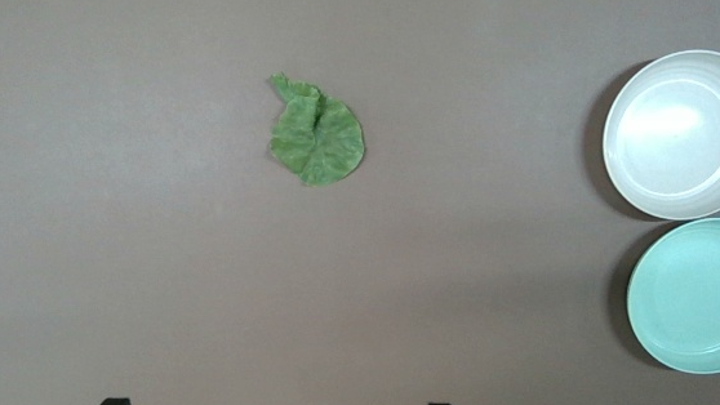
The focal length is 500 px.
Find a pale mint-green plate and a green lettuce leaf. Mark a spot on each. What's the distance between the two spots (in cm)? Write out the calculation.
Pale mint-green plate: pixel (675, 279), depth ~ 62.5 cm
Green lettuce leaf: pixel (316, 142), depth ~ 62.3 cm
Offset in the image plane ~ 48.4 cm
Depth offset = 62.5 - 62.3 = 0.2 cm
Distance = sqrt(offset in the image plane**2 + depth offset**2) = sqrt(48.4**2 + 0.2**2) = 48.4 cm
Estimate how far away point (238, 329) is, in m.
0.66
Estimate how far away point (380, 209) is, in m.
0.64
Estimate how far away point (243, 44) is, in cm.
61.5
